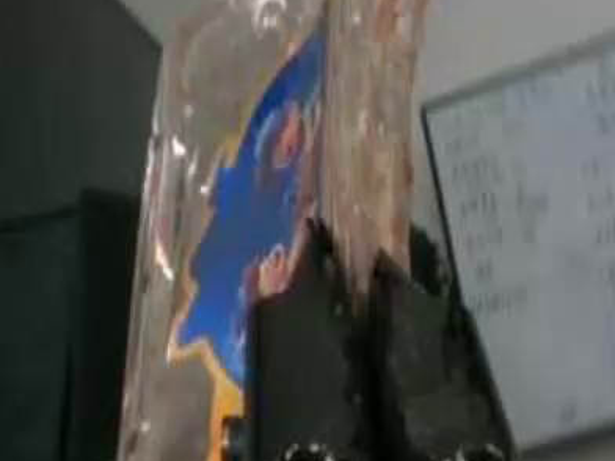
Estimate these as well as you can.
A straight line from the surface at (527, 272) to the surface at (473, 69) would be 0.57 m long.
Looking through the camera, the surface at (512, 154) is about 2.73 m away.
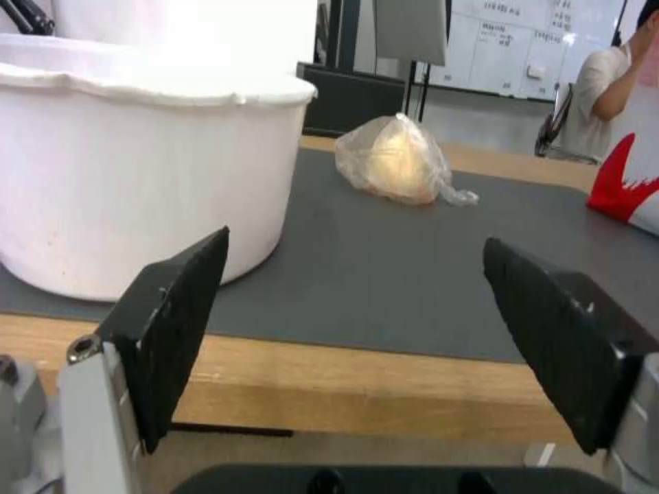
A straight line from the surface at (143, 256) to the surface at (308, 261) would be 0.12 m long.
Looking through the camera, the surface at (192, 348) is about 0.10 m away.
